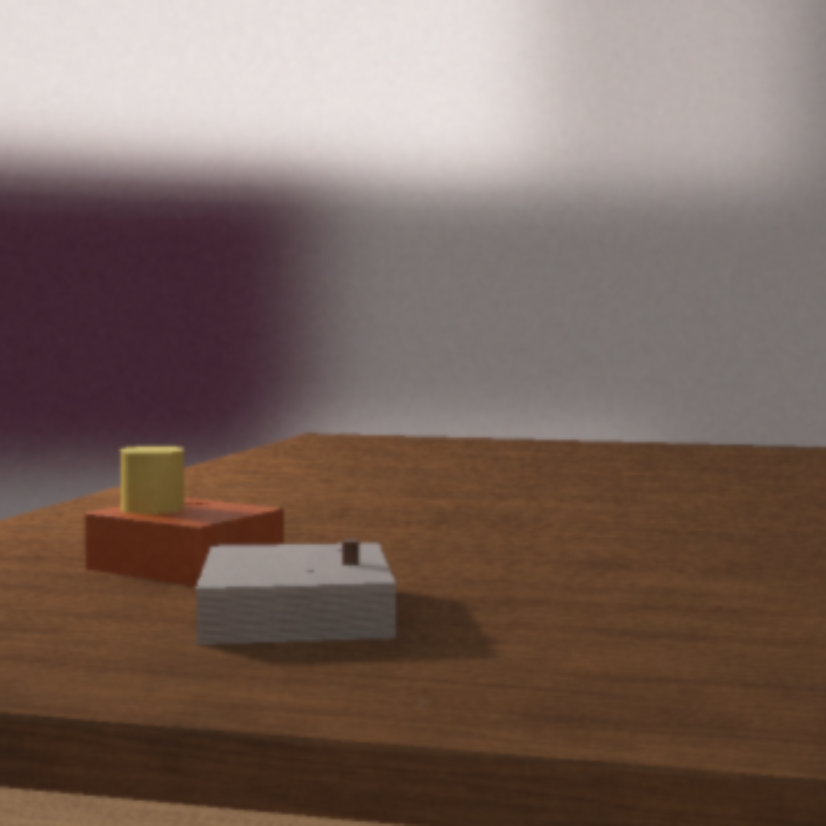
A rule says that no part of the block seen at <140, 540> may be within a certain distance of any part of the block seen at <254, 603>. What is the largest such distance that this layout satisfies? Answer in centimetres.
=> 1.7
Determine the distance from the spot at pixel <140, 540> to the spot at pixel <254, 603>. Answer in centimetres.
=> 16.2
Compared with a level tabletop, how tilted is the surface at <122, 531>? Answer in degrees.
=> 89
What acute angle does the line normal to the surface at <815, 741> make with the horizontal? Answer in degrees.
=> 90
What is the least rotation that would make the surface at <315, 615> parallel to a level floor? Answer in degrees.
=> 90
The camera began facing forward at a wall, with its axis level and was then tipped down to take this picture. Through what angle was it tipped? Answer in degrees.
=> 4
